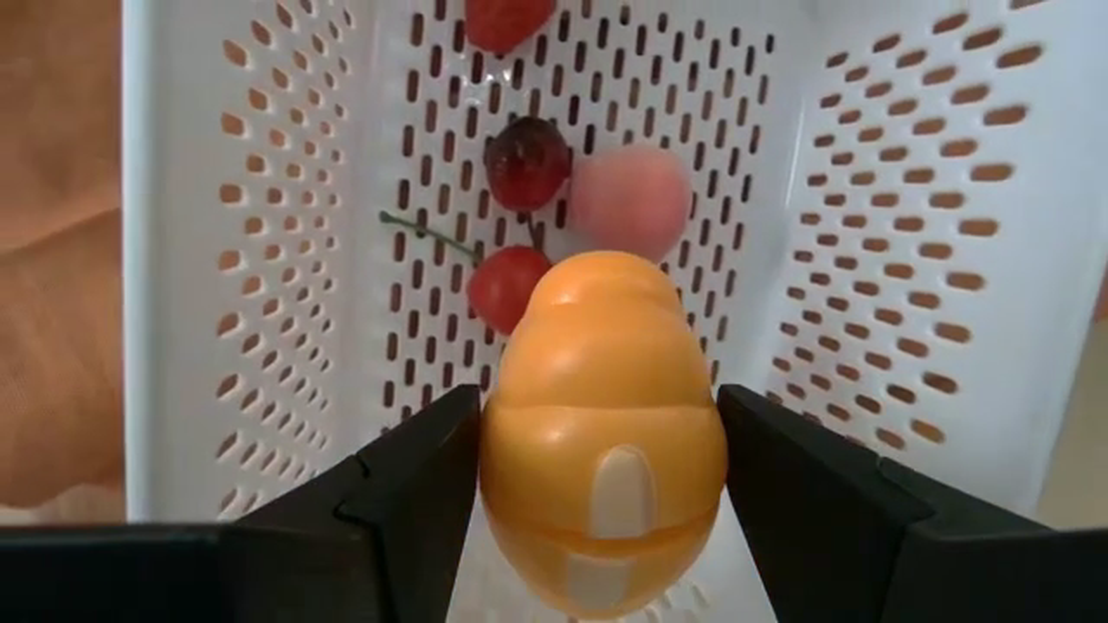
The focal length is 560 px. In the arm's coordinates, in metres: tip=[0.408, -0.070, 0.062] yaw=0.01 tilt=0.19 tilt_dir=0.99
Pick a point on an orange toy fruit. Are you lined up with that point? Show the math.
Orange toy fruit: pixel (596, 424)
Going straight down, the gripper lands at: (609, 414)
Gap right in the image: about -0.006 m
Gap up in the image: about 0.008 m
Image right, in the arm's axes = (cos(yaw), sin(yaw)) = (cos(0.01), sin(0.01)) = (1.000, 0.010)
Image up, in the arm's axes = (-sin(yaw), cos(yaw)) = (-0.010, 1.000)
Move = gap right * image right + gap up * image up = -0.006 * (1.000, 0.010) + 0.008 * (-0.010, 1.000) = (-0.006, 0.008) m
Target = tip + move = (0.408, -0.070) + (-0.006, 0.008) = (0.402, -0.062) m
Distance to move = sqrt((-0.006)^2 + 0.008^2) = 0.010 m
Lined up (within 0.02 m)? 0.010 < 0.02, so yes
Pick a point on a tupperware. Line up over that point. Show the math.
Tupperware: pixel (831, 260)
Going straight down, the gripper lands at: (609, 414)
Gap right in the image: about 0.070 m
Gap up in the image: about 0.025 m
Image right, in the arm's axes = (cos(yaw), sin(yaw)) = (cos(0.01), sin(0.01)) = (1.000, 0.010)
Image up, in the arm's axes = (-sin(yaw), cos(yaw)) = (-0.010, 1.000)
Move = gap right * image right + gap up * image up = 0.070 * (1.000, 0.010) + 0.025 * (-0.010, 1.000) = (0.070, 0.026) m
Target = tip + move = (0.408, -0.070) + (0.070, 0.026) = (0.478, -0.044) m
Distance to move = sqrt(0.070^2 + 0.026^2) = 0.075 m
Lined up before the move (within 0.02 m)? 0.075 >= 0.02, so no
